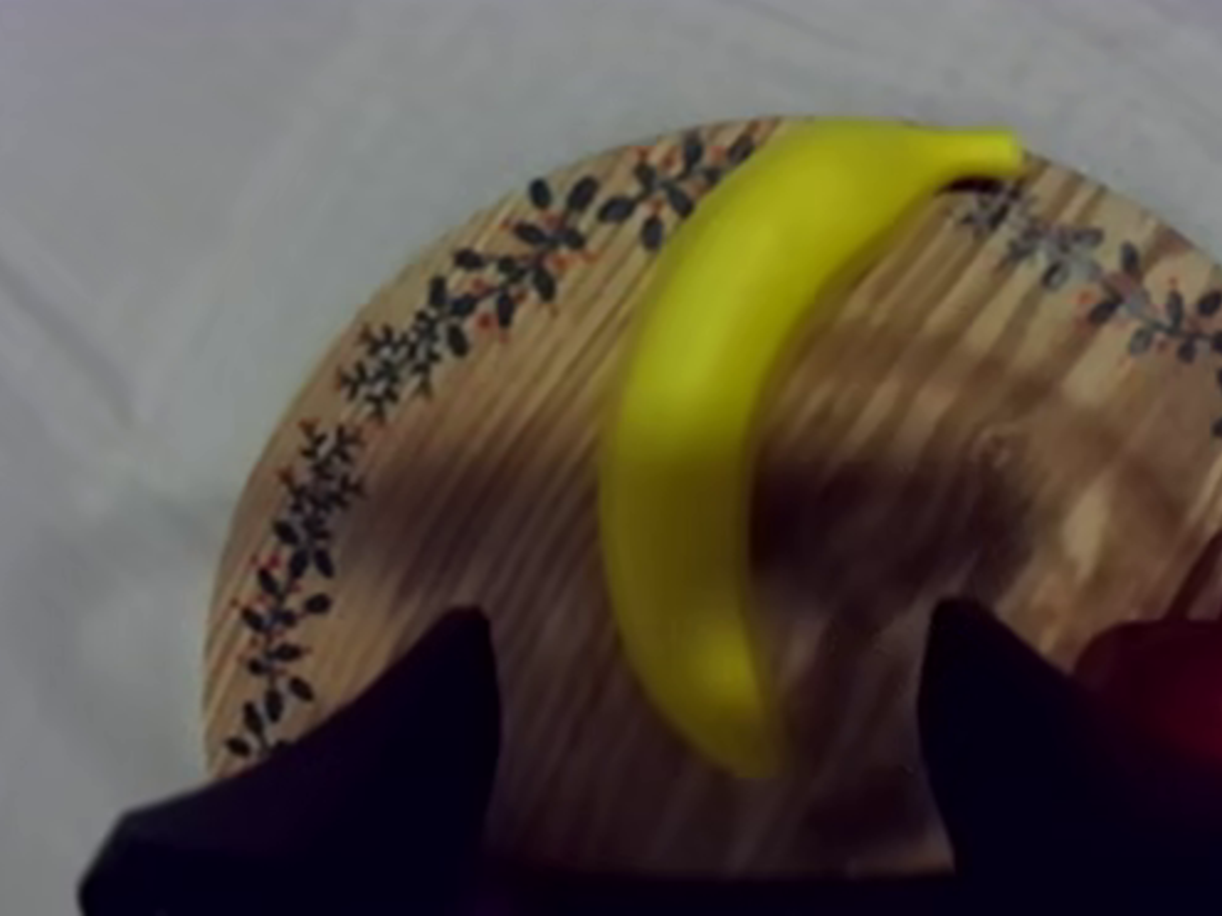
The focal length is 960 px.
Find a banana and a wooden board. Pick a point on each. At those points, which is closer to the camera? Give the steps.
Banana: at (719, 359), depth ≈ 19.6 cm
Wooden board: at (956, 408), depth ≈ 21.7 cm
Comparison: 19.6 < 21.7
Answer: banana
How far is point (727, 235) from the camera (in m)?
0.197
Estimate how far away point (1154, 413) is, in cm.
20.7
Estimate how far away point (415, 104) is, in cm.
24.7
